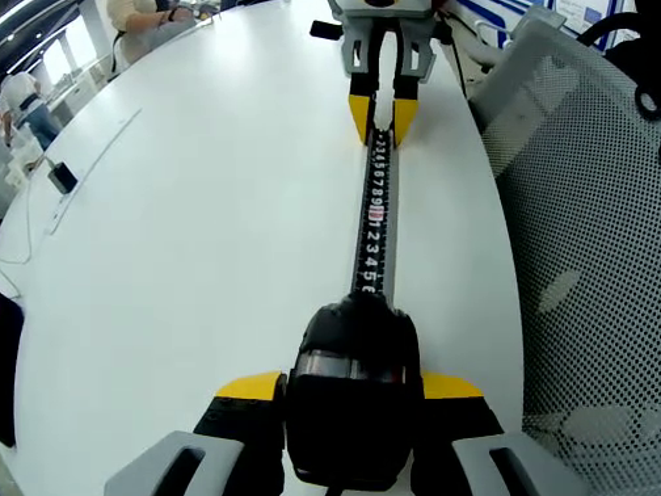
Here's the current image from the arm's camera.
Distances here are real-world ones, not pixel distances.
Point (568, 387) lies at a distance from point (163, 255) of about 13.1 in.
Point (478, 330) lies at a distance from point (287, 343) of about 4.9 in.
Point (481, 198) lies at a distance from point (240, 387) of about 8.9 in.
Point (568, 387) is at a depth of 4.6 in.
